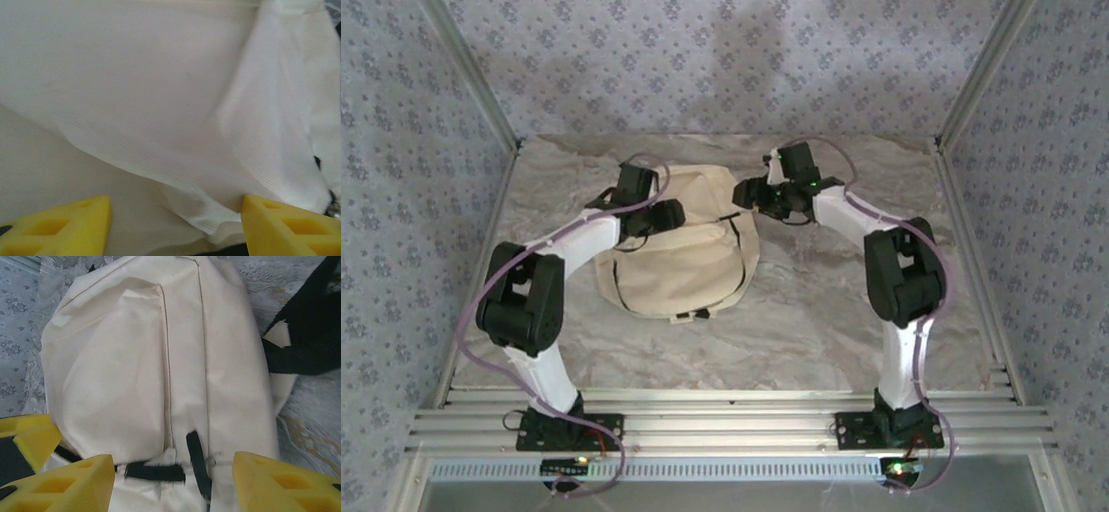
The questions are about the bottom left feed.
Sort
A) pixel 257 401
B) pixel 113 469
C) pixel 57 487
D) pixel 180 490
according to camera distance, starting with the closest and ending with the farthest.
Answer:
pixel 57 487, pixel 113 469, pixel 257 401, pixel 180 490

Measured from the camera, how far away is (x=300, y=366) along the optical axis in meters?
0.121

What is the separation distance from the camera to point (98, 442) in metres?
0.180

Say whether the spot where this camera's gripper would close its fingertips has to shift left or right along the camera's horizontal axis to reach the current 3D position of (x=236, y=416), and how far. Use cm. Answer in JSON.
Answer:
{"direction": "right", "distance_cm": 4.4}

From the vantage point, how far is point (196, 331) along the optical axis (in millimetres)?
168

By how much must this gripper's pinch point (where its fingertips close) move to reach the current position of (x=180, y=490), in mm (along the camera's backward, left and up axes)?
(-76, -7, -51)

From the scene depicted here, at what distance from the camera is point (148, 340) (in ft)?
0.600

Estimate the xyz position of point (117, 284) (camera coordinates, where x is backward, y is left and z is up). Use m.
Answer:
(-0.199, 0.052, 0.096)

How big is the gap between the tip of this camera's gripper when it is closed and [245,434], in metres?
0.067

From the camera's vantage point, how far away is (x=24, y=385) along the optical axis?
1.916 feet

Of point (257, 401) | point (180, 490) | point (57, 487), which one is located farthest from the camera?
point (180, 490)

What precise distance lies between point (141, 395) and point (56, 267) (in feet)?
1.532

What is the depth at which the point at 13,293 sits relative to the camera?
1.797 ft

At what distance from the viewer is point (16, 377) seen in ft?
1.882

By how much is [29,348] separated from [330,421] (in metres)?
0.689

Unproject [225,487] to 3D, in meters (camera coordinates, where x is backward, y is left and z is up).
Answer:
(-0.145, -0.038, -0.072)

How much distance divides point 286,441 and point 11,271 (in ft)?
2.354

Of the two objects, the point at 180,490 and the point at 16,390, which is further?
the point at 16,390

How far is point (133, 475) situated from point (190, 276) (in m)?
0.157

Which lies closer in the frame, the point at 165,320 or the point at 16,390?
the point at 165,320

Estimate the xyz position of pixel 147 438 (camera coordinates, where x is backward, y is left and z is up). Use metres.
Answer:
(-0.168, 0.019, -0.044)

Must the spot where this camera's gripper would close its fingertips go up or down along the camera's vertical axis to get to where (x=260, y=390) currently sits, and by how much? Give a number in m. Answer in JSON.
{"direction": "up", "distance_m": 0.031}

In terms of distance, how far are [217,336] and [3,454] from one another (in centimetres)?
18.2

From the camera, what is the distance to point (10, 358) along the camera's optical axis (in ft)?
1.835

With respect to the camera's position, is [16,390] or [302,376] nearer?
[302,376]

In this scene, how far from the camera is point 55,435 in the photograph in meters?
0.188

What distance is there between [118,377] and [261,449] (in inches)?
5.00
